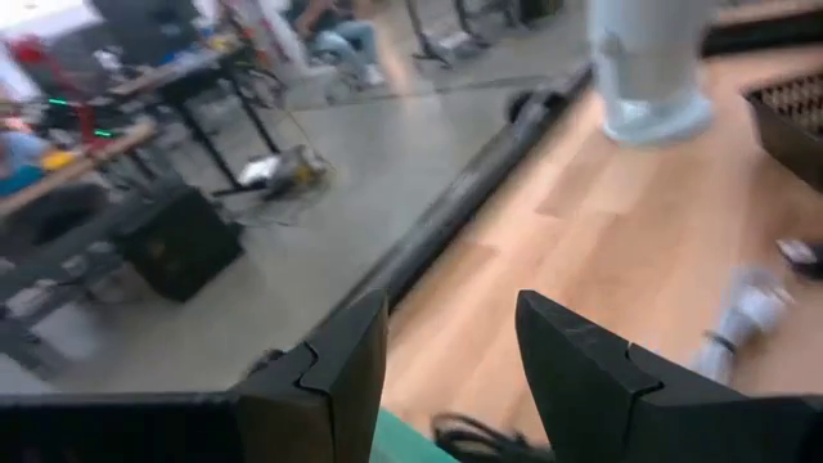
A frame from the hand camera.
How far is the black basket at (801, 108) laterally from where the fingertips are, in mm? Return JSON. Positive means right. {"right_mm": 327}
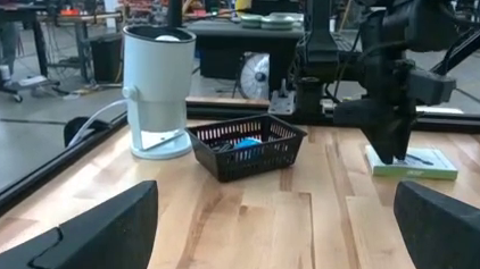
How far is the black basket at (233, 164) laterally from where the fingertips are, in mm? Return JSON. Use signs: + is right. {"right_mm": -26}
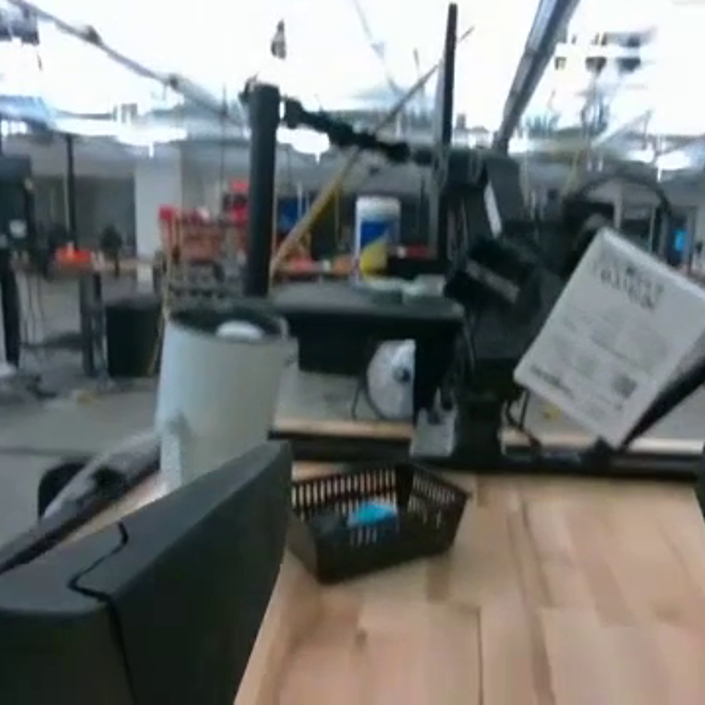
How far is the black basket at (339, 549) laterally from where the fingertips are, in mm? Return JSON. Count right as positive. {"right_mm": -81}
